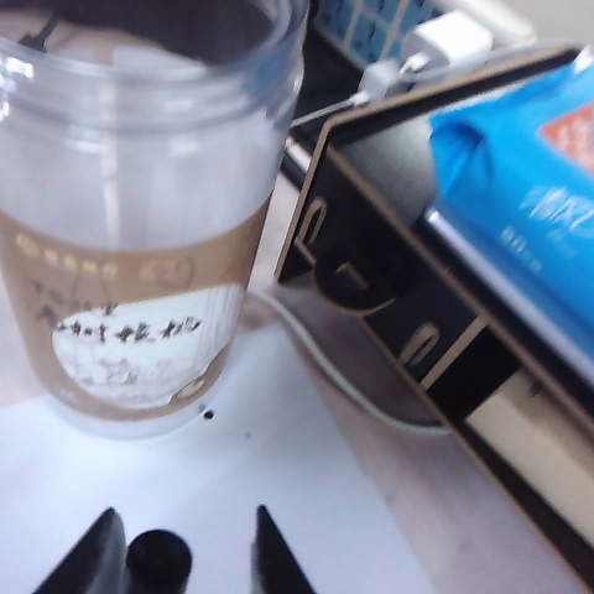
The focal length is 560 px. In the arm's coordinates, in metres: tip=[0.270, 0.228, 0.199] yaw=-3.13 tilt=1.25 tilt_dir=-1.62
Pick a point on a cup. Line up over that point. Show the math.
Cup: at (123, 124)
Where the gripper would land: (174, 566)
Gap right in the image ~ -0.024 m
Gap up in the image ~ 0.078 m
Image right, in the arm's axes = (cos(yaw), sin(yaw)) = (cos(-3.13), sin(-3.13)) = (-1.000, -0.012)
Image up, in the arm's axes = (-sin(yaw), cos(yaw)) = (0.012, -1.000)
Move = gap right * image right + gap up * image up = -0.024 * (-1.000, -0.012) + 0.078 * (0.012, -1.000) = (0.025, -0.078) m
Goal = tip + move = (0.270, 0.228) + (0.025, -0.078) = (0.295, 0.150) m
Length of the move = sqrt(0.025**2 + (-0.078)**2) = 0.082 m
Lined up to begin with (within 0.02 m)? 0.082 >= 0.02, so no
